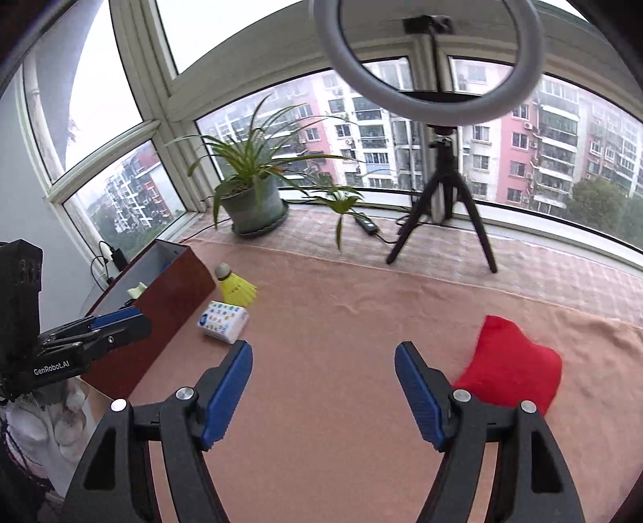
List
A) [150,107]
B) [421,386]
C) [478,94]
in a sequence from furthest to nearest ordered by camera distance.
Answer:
1. [150,107]
2. [478,94]
3. [421,386]

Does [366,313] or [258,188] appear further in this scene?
[258,188]

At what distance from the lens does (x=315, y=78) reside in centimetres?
37.1

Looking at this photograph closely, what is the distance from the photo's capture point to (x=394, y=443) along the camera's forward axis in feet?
0.66

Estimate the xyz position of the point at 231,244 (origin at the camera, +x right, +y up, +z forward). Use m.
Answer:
(-0.213, 0.081, 0.547)

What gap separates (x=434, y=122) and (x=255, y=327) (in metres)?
0.36

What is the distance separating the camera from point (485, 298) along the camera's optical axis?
0.29 metres

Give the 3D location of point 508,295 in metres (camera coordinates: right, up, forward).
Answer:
(0.262, -0.022, 0.279)

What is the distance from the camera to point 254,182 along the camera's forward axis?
441 millimetres

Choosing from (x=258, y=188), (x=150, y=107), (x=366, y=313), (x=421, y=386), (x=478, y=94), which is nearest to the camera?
(x=421, y=386)

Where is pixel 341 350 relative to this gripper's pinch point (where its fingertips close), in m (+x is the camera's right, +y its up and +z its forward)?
(0.022, -0.051, 0.167)

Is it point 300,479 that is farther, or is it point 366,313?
point 366,313

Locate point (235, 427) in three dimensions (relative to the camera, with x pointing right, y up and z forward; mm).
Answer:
(-105, -179, 249)

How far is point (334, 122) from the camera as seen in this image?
0.44 meters

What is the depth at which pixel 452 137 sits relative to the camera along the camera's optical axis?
0.23m

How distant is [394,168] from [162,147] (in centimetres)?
69.0

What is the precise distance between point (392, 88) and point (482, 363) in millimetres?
307

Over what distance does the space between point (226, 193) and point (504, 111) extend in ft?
1.88

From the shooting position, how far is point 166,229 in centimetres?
70.1

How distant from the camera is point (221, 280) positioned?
1.186 ft

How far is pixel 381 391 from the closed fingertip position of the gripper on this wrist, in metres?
0.16

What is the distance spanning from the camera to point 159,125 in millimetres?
525

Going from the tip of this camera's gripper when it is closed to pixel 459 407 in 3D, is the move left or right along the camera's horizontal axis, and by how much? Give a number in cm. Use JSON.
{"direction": "right", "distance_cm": 4.3}

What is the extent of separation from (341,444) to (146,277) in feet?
1.73

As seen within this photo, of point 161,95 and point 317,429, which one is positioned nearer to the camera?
point 317,429

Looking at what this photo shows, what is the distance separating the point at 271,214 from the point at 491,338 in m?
0.47

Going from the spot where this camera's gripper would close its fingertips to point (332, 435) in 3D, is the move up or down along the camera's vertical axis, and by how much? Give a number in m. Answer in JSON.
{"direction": "down", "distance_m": 0.128}
